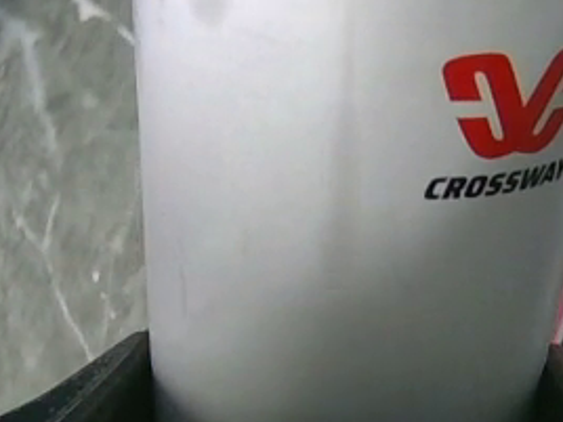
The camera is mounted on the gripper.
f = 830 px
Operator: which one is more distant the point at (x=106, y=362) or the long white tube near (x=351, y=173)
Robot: point at (x=106, y=362)
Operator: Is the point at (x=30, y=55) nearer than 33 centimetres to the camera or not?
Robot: No
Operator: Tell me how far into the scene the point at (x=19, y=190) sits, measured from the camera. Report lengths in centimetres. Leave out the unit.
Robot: 43.6
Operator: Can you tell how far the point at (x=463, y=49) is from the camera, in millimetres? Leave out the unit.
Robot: 89
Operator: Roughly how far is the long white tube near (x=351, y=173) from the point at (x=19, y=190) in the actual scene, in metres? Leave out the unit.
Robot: 0.369
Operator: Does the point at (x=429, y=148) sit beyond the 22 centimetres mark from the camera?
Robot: No
